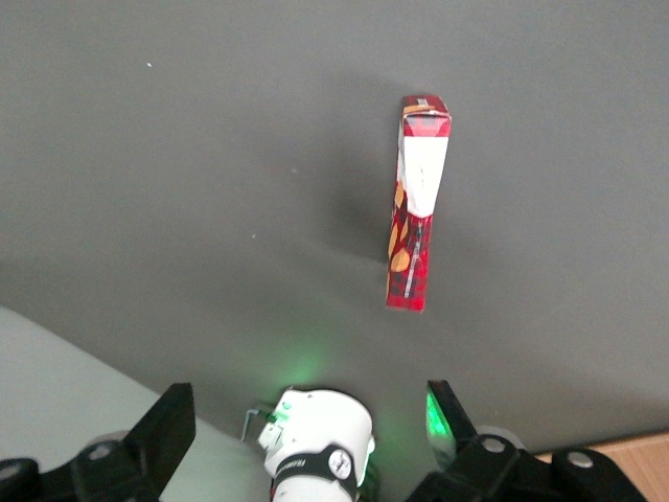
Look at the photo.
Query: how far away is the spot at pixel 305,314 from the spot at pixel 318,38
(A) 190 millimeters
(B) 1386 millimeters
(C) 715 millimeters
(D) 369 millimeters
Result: D
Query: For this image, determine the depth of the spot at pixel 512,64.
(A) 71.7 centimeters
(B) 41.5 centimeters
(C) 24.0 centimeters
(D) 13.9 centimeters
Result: B
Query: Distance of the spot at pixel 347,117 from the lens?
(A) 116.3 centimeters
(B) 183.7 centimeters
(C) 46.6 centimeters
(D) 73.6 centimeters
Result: C
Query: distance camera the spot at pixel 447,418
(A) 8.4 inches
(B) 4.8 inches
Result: B
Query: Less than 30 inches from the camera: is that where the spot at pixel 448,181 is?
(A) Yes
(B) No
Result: A
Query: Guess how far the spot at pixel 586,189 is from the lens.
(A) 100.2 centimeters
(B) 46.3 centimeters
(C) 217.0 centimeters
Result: B
